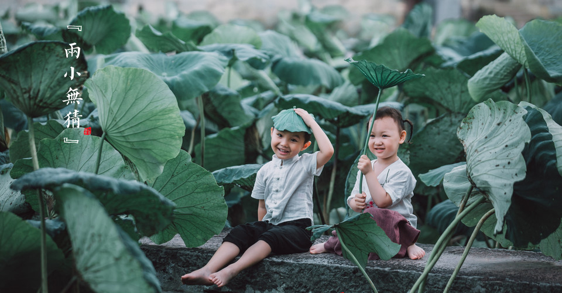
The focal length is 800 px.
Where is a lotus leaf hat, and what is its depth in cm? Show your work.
Position in the image: (290, 122)
Endpoints: (271, 117), (311, 129)
Size in pixels = √((311 - 271)² + (129 - 117)²) = 42 px
Real size ≈ 15.4 cm
Distance from the camera = focal length × real size / size in pixels = 800 × 15.4 / 42 = 293.3 cm
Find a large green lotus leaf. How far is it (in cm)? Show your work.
Position in the image: (108, 194)
Endpoints: (22, 176), (171, 213)
Size in pixels = √((171 - 22)² + (213 - 176)²) = 154 px
Real size ≈ 44.4 cm
Distance from the camera = focal length × real size / size in pixels = 800 × 44.4 / 154 = 230.6 cm
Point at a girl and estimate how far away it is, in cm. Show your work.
Position in the image: (384, 187)
Endpoints: (377, 258), (389, 108)
Size in pixels = √((389 - 377)² + (258 - 108)²) = 150 px
Real size ≈ 54.6 cm
Distance from the camera = focal length × real size / size in pixels = 800 × 54.6 / 150 = 291.2 cm
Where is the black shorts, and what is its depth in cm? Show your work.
Position in the image: (273, 236)
Endpoints: (226, 236), (311, 235)
Size in pixels = √((311 - 226)² + (236 - 235)²) = 85 px
Real size ≈ 31.6 cm
Distance from the camera = focal length × real size / size in pixels = 800 × 31.6 / 85 = 297.4 cm
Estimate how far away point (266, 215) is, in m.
3.11
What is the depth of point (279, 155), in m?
3.04
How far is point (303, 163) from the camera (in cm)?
304.2
